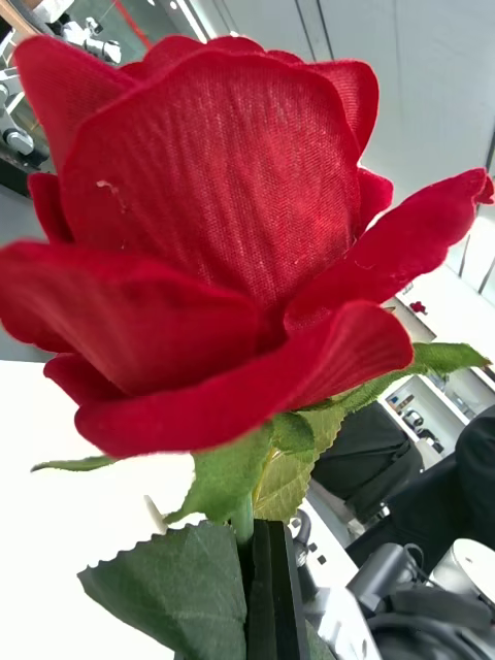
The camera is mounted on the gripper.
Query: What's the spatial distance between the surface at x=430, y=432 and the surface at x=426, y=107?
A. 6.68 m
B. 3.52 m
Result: B. 3.52 m
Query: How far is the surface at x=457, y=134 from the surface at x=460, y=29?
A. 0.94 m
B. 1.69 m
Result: A. 0.94 m
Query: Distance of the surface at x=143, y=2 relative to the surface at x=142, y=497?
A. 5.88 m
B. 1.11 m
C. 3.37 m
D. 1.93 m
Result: A. 5.88 m
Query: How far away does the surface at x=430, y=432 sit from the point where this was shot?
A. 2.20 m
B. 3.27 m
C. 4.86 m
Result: C. 4.86 m
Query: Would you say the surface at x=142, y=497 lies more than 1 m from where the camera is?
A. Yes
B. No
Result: B. No
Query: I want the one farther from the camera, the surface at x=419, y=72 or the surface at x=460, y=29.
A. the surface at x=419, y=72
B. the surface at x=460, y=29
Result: A. the surface at x=419, y=72
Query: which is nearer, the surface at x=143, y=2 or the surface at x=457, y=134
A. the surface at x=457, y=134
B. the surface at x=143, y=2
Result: A. the surface at x=457, y=134
